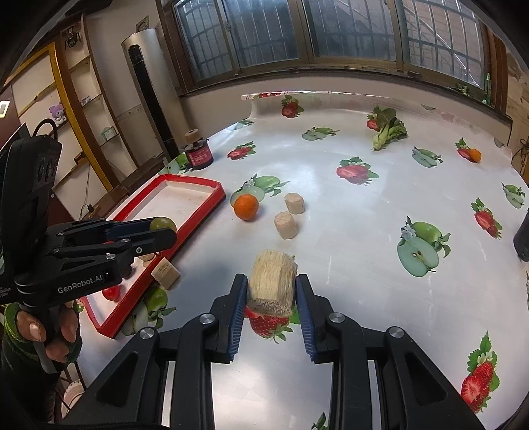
Find the beige cylindrical chunk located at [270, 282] in the camera frame (x right, y down, z forward) and report its coordinates in inches.
Answer: (0.0, 1.2, 4.3)
